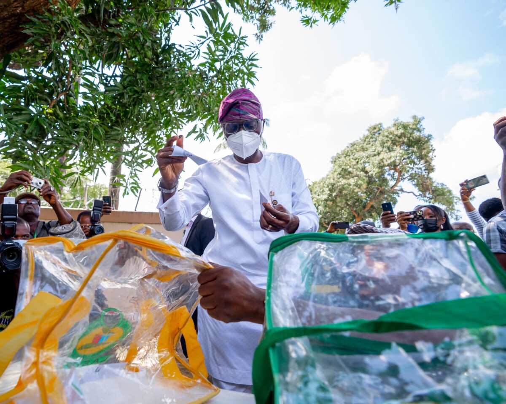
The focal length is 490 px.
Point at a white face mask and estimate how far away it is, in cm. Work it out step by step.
Location: (243, 143)
Edges: (228, 145), (261, 141)
Apparent size = √((261 − 228)² + (145 − 141)²) = 33 px
Actual size ≈ 13.3 cm
Distance = focal length × actual size / apparent size = 490 × 13.3 / 33 = 197.5 cm
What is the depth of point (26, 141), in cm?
256.2
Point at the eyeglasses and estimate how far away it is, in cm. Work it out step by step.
Location: (243, 125)
Edges: (223, 128), (261, 120)
Apparent size = √((261 − 223)² + (128 − 120)²) = 39 px
Actual size ≈ 15.8 cm
Distance = focal length × actual size / apparent size = 490 × 15.8 / 39 = 198.5 cm
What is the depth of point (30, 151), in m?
2.577
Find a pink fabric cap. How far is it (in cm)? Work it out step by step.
Location: (240, 106)
Edges: (219, 108), (260, 104)
Apparent size = √((260 − 219)² + (108 − 104)²) = 41 px
Actual size ≈ 16.6 cm
Distance = focal length × actual size / apparent size = 490 × 16.6 / 41 = 198.4 cm
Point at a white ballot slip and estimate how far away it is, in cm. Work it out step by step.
Location: (187, 154)
Edges: (172, 146), (206, 162)
Apparent size = √((206 − 172)² + (162 − 146)²) = 38 px
Actual size ≈ 13.9 cm
Distance = focal length × actual size / apparent size = 490 × 13.9 / 38 = 179.2 cm
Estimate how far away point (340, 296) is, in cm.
98.8
